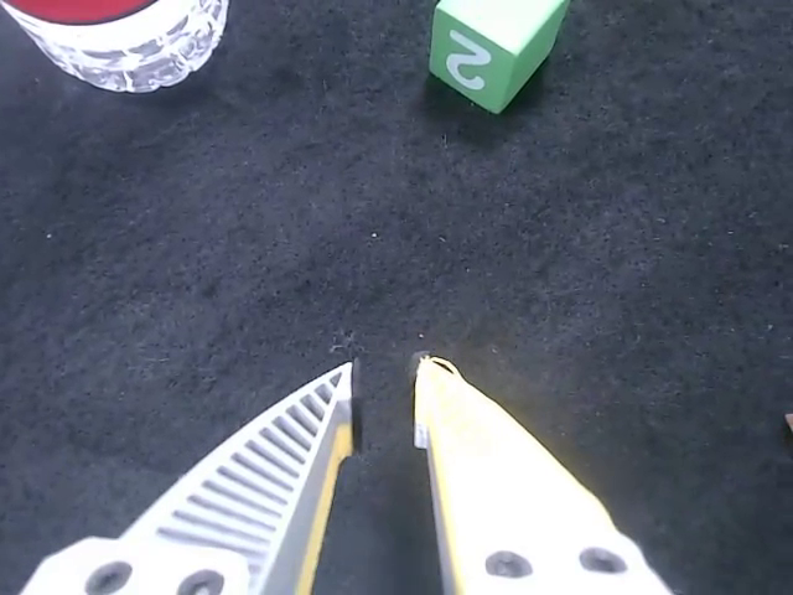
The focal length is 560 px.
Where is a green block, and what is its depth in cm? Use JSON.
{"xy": [491, 44], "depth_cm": 15.0}
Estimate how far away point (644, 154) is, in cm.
17.0
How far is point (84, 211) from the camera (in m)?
0.165
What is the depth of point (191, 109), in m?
0.173
